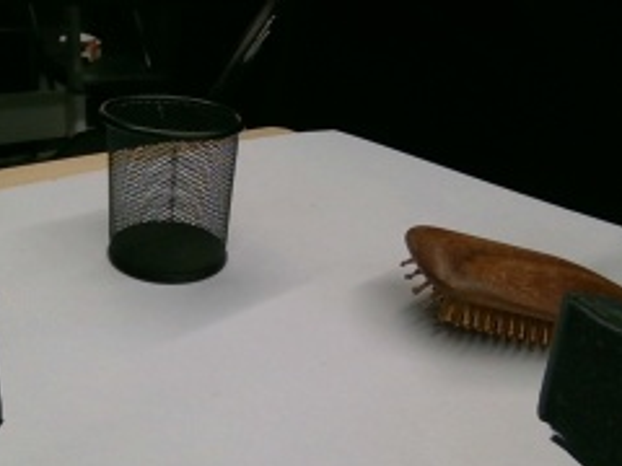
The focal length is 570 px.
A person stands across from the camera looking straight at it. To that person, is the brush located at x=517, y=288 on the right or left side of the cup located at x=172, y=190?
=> left
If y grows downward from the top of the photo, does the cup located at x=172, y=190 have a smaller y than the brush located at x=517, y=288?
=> yes
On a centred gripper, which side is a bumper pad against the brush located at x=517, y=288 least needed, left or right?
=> left
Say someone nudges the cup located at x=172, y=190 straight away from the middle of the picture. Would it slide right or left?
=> left
